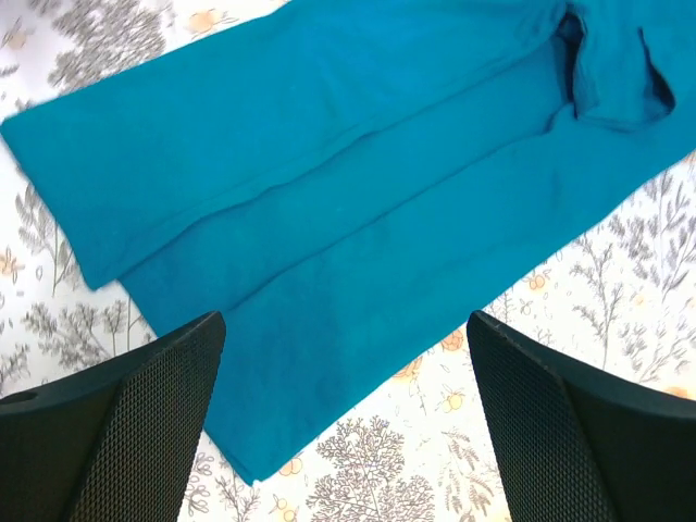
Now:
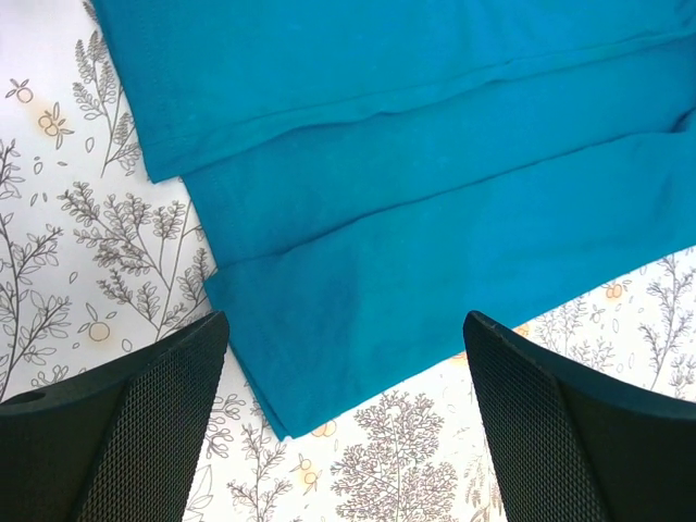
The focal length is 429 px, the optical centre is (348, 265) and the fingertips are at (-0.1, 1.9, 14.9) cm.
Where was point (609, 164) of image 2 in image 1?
[494, 174]
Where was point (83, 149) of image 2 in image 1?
[34, 278]
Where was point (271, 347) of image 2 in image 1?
[224, 404]
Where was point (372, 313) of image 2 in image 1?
[308, 354]
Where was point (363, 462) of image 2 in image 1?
[336, 491]
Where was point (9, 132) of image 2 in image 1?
out of view
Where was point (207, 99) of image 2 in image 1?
[125, 216]
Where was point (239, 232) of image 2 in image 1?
[175, 312]
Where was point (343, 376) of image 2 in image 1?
[294, 416]
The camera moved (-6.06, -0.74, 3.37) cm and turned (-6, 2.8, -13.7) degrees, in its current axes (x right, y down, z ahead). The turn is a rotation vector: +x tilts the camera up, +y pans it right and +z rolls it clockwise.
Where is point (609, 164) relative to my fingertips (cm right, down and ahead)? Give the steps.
In image 1: (494, 174)
Lens distortion: small
Without the rotation = (494, 174) rotated by (6, -2.8, 13.7) degrees = (497, 164)
Disparity in x = 497 - 609 = -112 px
Pixels from centre = 497 - 348 = 149 px
Depth = (focal length * move right - pixels from centre * move ahead) / disparity = (429 * (-6.06) - 149 * 3.37) / (-112) = (-2599.74 - 502.13) / (-112) = -3101.87 / (-112) = 27.7 cm
Right of the camera ≈ 17.1 cm
Down from the camera ≈ -6.6 cm
Offset = (right, down, depth) - fingertips = (17.1, -6.6, 27.7) - (-0.1, 1.9, 14.9) = (17.2, -8.5, 12.8) cm
Is that point where the fingertips would close? no
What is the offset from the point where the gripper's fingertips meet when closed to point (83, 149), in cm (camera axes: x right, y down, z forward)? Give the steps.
In image 1: (34, 278)
Lens distortion: small
Without the rotation = (34, 278) rotated by (6, -2.8, 13.7) degrees = (8, 152)
Disparity in x = 8 - 83 = -75 px
Pixels from centre = 8 - 348 = -340 px
Depth = (focal length * move right - pixels from centre * move ahead) / disparity = (429 * (-6.06) - (-340) * 3.37) / (-75) = (-2599.74 - (-1145.8)) / (-75) = -1453.94 / (-75) = 19.4 cm
Right of the camera ≈ -12.2 cm
Down from the camera ≈ -5.3 cm
Offset = (right, down, depth) - fingertips = (-12.2, -5.3, 19.4) - (-0.1, 1.9, 14.9) = (-12.1, -7.2, 4.5) cm
Is that point where the fingertips would close? no
